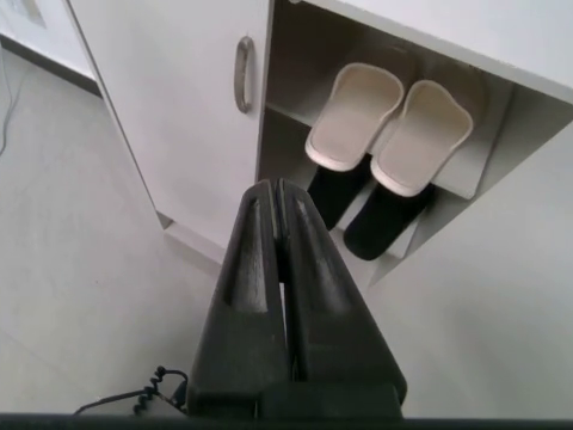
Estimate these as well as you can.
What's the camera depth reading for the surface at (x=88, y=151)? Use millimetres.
1220 millimeters

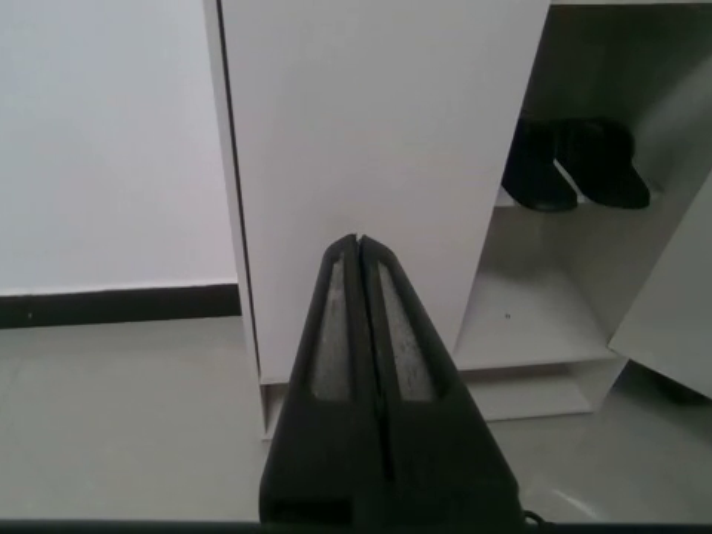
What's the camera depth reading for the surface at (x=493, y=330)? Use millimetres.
749 millimeters

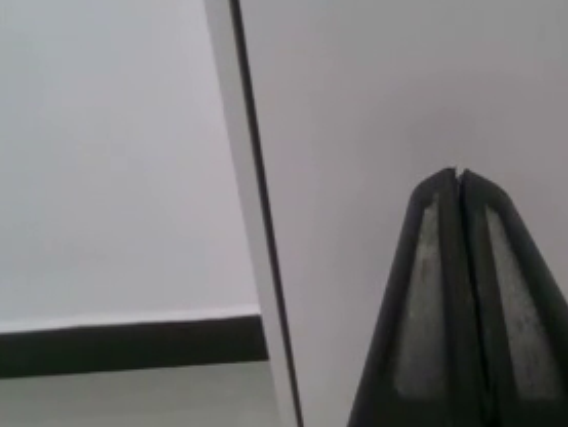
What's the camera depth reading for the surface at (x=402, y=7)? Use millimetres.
258 millimeters

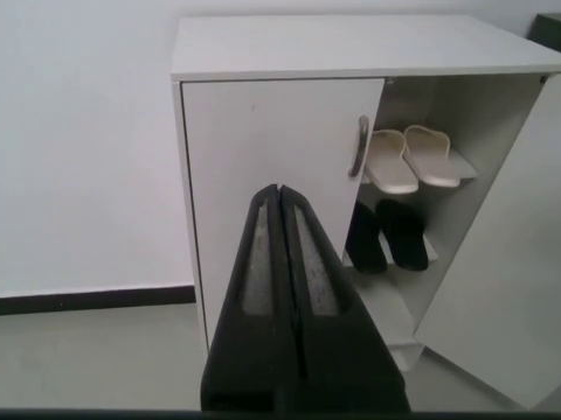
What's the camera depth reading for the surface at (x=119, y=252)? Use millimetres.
993 millimeters

